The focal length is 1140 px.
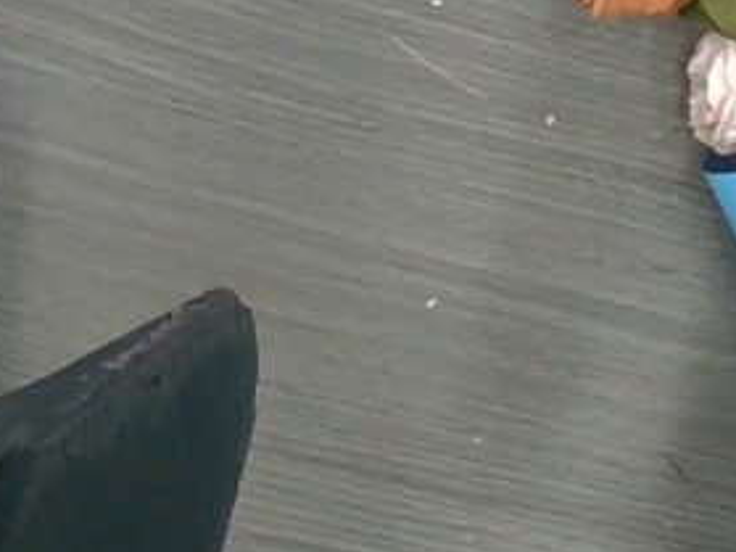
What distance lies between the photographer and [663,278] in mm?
371

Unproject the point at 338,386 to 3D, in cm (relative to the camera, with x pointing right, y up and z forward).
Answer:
(-0.7, -3.4, 37.1)

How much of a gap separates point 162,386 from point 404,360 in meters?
0.250

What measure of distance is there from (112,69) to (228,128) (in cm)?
4.2

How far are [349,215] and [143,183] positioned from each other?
0.214 feet

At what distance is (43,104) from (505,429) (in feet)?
0.590

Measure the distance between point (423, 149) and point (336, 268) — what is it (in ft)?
0.158

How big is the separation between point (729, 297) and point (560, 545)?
3.84 inches

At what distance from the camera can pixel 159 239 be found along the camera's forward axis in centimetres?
37.9

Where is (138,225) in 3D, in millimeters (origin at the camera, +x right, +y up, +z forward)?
(-70, 16, 380)

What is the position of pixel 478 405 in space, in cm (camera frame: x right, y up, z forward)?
(3.7, -4.1, 36.9)

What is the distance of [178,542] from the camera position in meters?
0.130

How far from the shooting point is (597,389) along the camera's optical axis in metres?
0.368

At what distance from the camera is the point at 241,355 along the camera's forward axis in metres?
0.151

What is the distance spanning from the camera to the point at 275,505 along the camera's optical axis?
367 millimetres

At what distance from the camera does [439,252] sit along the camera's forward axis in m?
0.375

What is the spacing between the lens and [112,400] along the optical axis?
0.114 meters

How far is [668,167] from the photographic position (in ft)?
1.234
